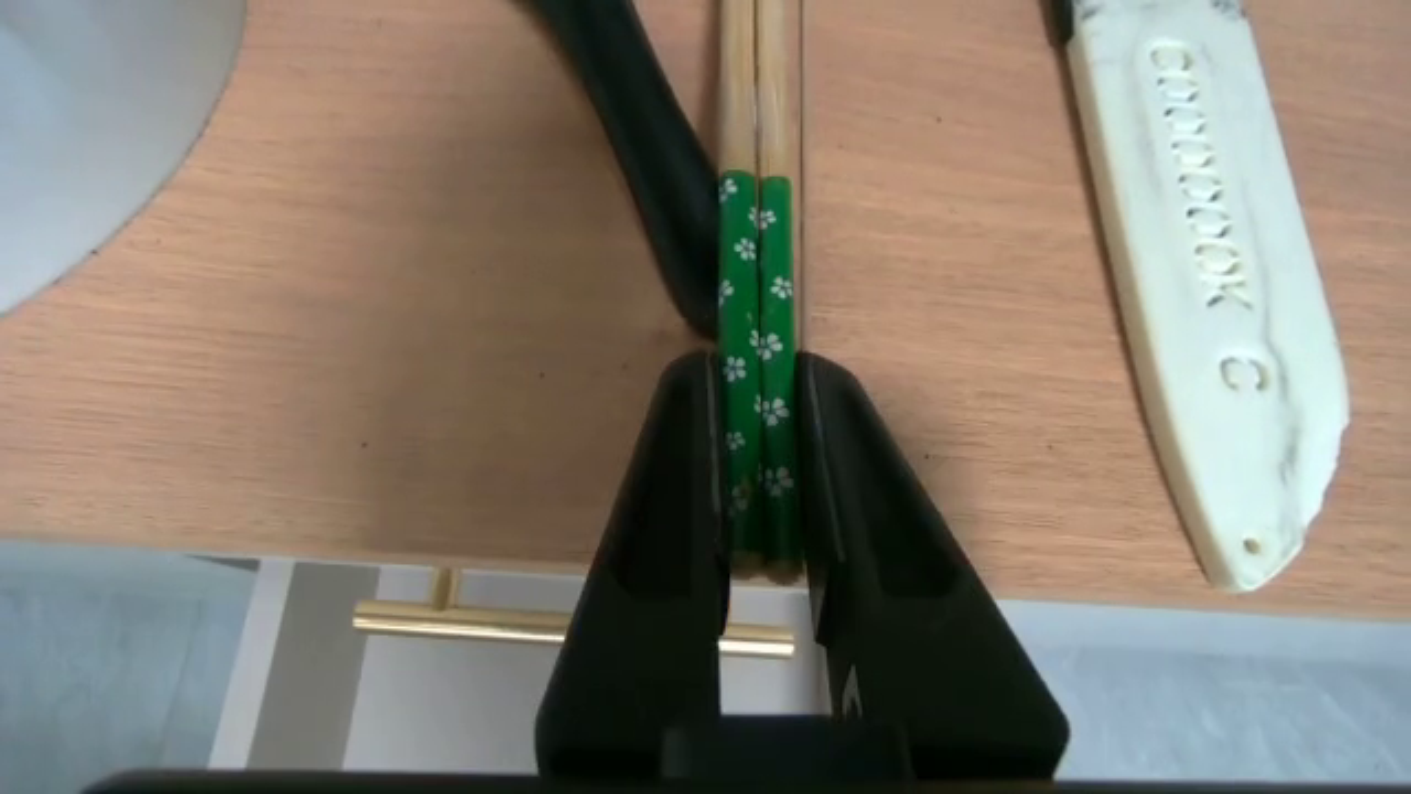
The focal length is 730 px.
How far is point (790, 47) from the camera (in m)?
0.18
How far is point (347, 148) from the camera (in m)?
0.17
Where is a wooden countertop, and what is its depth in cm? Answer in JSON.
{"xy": [397, 378], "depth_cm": 15.2}
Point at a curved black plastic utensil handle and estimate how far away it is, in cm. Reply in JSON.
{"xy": [640, 153], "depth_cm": 16.2}
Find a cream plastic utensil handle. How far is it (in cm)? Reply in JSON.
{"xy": [1224, 287], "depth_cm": 17.5}
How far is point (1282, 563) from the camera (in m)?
0.15
